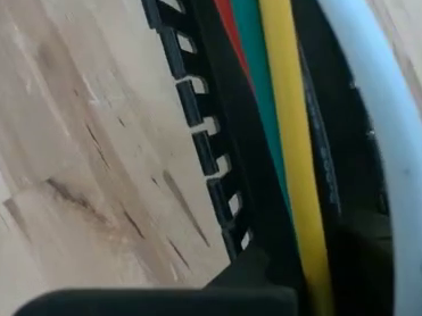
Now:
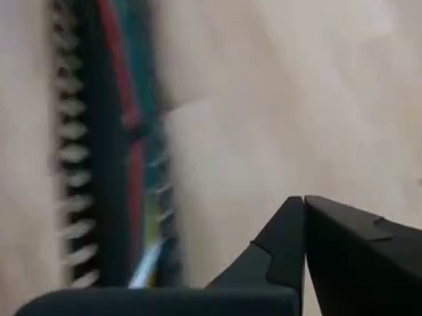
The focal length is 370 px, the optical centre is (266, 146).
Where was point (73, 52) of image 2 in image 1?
out of view
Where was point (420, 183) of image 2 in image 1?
out of view
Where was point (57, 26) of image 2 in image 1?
out of view
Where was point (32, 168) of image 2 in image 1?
[152, 54]
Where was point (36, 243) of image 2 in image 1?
[180, 166]
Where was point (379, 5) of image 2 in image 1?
out of view
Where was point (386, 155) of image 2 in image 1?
out of view
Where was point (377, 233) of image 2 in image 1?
on the gripper
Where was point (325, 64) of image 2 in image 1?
out of view
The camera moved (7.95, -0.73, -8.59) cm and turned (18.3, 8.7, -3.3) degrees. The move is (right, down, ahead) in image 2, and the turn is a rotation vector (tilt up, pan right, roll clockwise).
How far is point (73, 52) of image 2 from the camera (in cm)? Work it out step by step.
Same point in image 1: out of view, so can't triangulate
Estimated depth ~ 24.4 cm
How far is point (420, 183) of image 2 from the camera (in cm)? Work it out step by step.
Same point in image 1: out of view, so can't triangulate
Estimated depth ~ 24.5 cm
